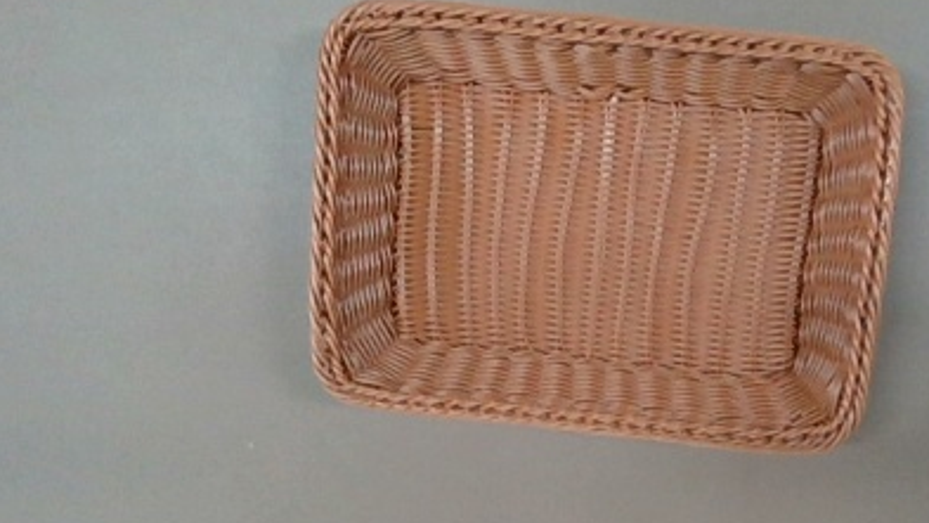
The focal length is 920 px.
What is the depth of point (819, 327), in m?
0.588
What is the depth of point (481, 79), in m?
0.587
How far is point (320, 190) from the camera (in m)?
0.555
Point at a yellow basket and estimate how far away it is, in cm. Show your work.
Position in the image: (592, 223)
Opposite edges: (314, 195), (885, 254)
Span in pixels = √((885 - 314)² + (254 - 195)²) = 574 px
True span ≈ 34.5 cm
Depth = focal length · true span / span in pixels = 920 · 34.5 / 574 = 55.3 cm
